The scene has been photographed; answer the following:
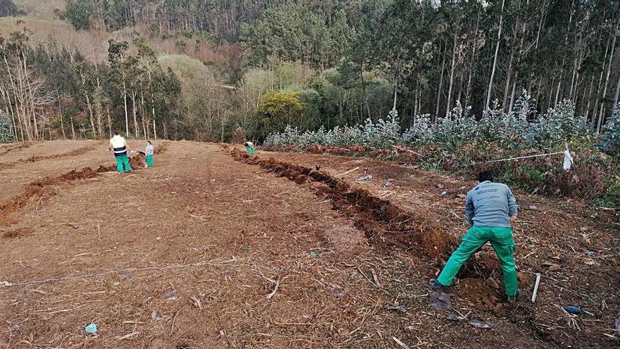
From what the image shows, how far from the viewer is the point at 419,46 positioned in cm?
2745

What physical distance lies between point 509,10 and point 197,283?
87.0 ft

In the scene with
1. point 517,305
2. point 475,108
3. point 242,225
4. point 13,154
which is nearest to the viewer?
point 517,305

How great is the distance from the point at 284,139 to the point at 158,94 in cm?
2144

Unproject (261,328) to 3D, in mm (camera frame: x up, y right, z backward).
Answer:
(-1440, -450, -3205)

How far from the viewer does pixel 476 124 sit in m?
10.7

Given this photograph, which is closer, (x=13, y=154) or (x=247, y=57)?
(x=13, y=154)

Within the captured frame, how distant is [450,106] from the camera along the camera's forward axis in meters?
28.3

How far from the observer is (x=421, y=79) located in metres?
31.2

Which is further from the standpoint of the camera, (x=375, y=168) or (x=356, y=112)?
(x=356, y=112)

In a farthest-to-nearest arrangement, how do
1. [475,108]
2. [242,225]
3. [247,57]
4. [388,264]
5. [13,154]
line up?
[247,57] → [475,108] → [13,154] → [242,225] → [388,264]

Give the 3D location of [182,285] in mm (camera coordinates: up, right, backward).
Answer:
(-1268, -1457, -3914)

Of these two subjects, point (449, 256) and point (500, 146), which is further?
point (500, 146)

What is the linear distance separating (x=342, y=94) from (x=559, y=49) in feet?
58.6

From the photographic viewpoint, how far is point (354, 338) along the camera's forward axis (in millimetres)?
3086

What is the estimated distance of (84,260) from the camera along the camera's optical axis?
4.58m

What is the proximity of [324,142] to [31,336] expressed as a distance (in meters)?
14.8

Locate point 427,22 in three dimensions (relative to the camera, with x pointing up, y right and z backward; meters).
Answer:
(11.63, 8.96, -26.25)

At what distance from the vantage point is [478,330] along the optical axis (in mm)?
3152

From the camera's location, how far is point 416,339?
10.0 ft

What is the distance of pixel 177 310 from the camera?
3.46 meters

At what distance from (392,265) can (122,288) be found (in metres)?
3.21

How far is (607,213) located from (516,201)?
1361 mm
